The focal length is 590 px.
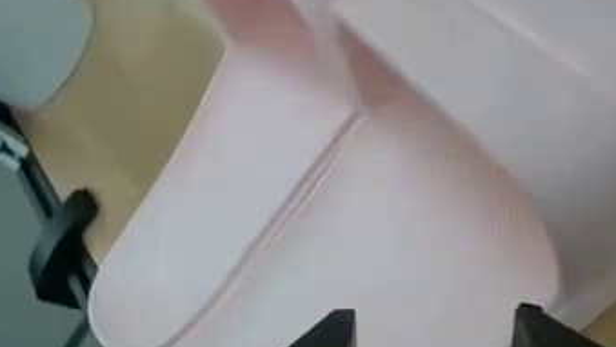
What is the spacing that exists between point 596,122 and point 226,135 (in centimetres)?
15.1

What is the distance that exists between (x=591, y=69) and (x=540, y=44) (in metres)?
0.012

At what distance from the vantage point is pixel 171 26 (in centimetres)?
37.5

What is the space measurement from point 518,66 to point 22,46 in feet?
1.281

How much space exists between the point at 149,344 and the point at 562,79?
15.8cm

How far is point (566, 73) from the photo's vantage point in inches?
4.49

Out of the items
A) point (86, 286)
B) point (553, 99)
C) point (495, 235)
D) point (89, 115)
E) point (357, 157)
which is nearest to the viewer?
point (553, 99)

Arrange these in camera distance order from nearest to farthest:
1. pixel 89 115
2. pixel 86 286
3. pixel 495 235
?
pixel 495 235
pixel 86 286
pixel 89 115

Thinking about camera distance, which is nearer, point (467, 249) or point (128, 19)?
point (467, 249)

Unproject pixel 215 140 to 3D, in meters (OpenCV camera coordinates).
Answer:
(-0.035, -0.012, 0.236)

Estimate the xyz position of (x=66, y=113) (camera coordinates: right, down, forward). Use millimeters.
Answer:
(-163, -39, 427)

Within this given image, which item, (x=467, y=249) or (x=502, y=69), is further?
(x=467, y=249)

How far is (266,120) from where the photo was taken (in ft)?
0.725

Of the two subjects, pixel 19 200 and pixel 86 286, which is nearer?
pixel 86 286

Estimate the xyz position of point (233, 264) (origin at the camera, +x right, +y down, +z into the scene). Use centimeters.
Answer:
(-2.4, 3.1, 19.8)

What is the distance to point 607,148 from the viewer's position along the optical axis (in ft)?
0.349

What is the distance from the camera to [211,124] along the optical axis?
24.2cm

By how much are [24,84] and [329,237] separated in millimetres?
341

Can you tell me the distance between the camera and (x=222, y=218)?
8.35 inches

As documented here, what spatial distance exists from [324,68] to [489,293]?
9.0 centimetres

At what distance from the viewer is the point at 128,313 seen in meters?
0.219

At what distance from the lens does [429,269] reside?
0.506 ft

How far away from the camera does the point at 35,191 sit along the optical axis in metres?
0.411
